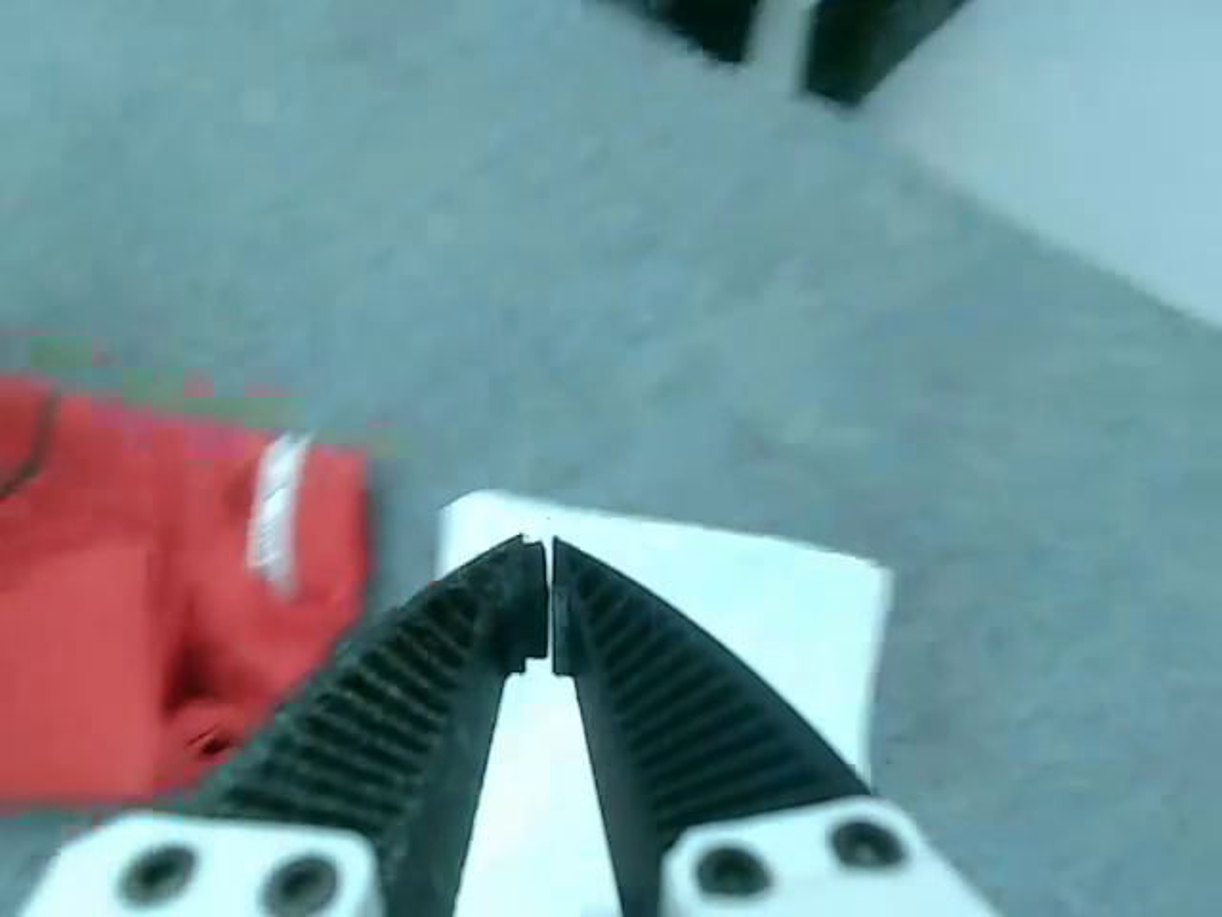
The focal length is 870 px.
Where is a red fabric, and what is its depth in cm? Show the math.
Position in the image: (149, 650)
Endpoints: (183, 421), (183, 784)
Size in the image = 784 - 421 = 363 px
True size ≈ 11.9 cm
Distance from the camera = focal length * true size / size in the image = 870 * 11.9 / 363 = 28.5 cm
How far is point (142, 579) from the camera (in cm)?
28.5
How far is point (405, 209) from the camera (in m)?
0.344
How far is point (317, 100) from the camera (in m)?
0.342
